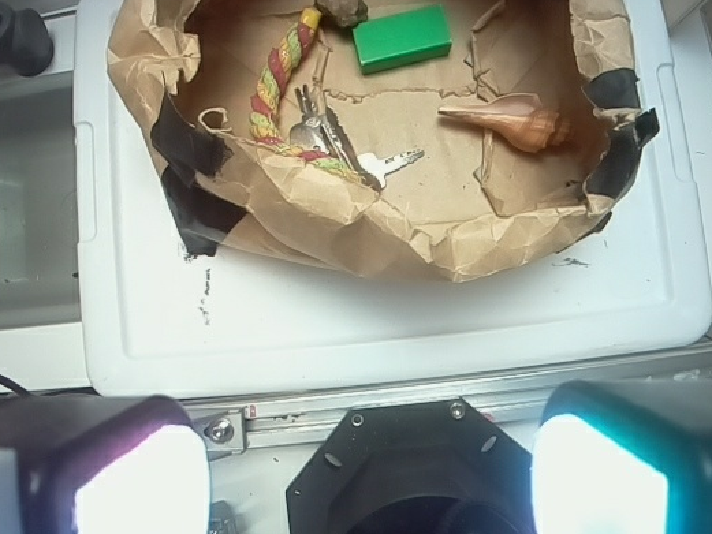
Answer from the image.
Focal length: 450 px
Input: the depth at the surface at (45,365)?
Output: Roughly 31.6 cm.
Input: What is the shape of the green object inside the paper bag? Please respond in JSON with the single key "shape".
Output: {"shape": "rectangular block"}
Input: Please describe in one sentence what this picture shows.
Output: The picture shows an open brown paper bag with black patches on a white plastic surface, holding a green block, a spiral seashell, a set of keys, a braided multicoloured rope and a brown lump, with parts of a gripper visible at the bottom edge.
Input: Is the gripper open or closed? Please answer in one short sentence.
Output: The gripper is open.
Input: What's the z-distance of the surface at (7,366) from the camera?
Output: Roughly 31.6 cm.
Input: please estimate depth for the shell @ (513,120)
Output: It's 28.5 cm away.
